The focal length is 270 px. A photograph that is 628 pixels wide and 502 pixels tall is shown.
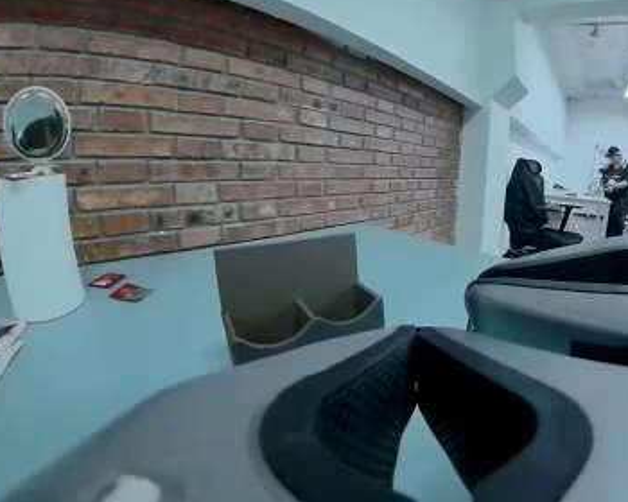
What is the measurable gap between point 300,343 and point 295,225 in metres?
0.676

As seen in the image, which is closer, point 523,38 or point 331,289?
point 331,289

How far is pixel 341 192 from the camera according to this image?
3.216 ft

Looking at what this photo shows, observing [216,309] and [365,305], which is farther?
[216,309]

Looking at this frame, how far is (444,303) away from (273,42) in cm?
82.5

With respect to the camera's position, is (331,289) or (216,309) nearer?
(331,289)

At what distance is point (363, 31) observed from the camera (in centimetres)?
69.0

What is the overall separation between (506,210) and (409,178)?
133.2 centimetres

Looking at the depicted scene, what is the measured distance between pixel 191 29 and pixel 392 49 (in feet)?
2.146

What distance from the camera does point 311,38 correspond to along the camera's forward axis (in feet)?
2.401

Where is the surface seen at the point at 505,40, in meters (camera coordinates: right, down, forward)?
(1.048, -1.253, 1.012)

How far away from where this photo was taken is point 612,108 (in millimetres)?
2479

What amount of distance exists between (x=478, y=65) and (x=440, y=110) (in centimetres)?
42.2

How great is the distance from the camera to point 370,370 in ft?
0.272

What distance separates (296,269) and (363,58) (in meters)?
0.948

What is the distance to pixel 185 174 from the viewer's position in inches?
26.94

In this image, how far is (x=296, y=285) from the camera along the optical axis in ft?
0.964

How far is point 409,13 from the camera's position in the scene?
30.12 inches

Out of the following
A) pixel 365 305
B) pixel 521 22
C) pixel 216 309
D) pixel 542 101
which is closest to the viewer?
pixel 365 305

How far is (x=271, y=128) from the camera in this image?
0.769 meters

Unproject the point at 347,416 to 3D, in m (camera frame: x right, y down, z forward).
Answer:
(0.007, 0.047, 0.074)

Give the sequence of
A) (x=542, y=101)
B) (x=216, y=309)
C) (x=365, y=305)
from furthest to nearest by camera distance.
(x=542, y=101) > (x=216, y=309) > (x=365, y=305)

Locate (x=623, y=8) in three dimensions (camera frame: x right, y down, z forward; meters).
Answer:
(1.647, -1.378, 0.455)
